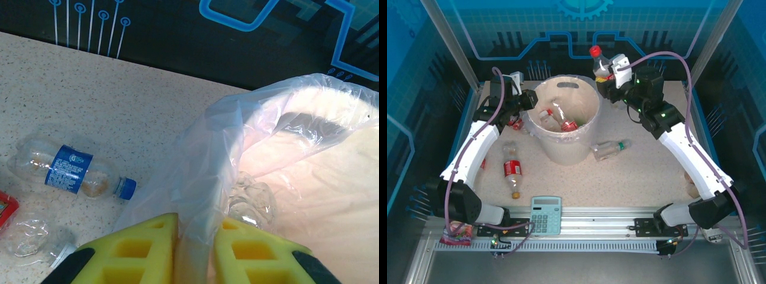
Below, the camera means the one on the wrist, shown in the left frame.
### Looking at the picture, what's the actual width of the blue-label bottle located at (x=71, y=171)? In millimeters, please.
52 mm

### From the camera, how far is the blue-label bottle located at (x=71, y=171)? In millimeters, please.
291 mm

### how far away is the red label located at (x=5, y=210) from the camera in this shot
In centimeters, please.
24.8 cm

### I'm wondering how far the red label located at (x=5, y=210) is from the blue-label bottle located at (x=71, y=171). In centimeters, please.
7.6 cm

